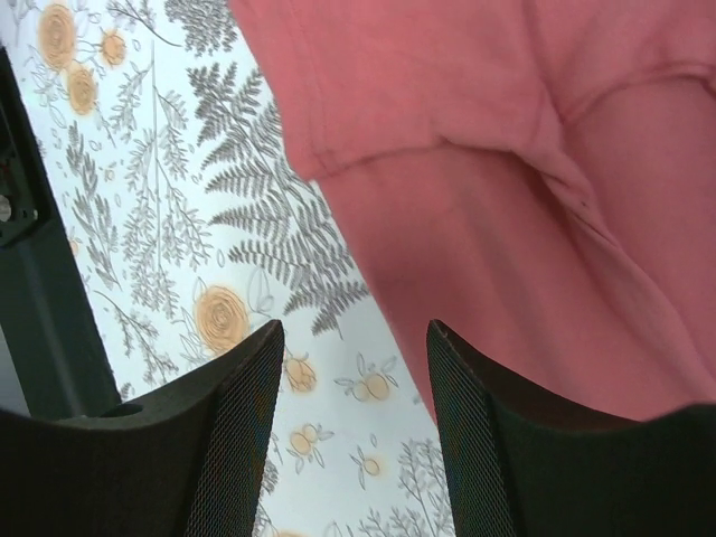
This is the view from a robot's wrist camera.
Q1. Do you think pixel (x=459, y=501) or pixel (x=388, y=208) is closer to the camera?
A1. pixel (x=459, y=501)

Q2. Could you figure out which of pixel (x=274, y=58) and pixel (x=593, y=320) is farther away?
A2. pixel (x=274, y=58)

Q3. Is pixel (x=605, y=119) nearer than 92 mm to the camera or not? Write 1 for yes and 0 for no.
A3. 0

Q4. how far away is pixel (x=679, y=403) from the camera in this shot
Give it in mm. Leave out the unit.
A4. 148

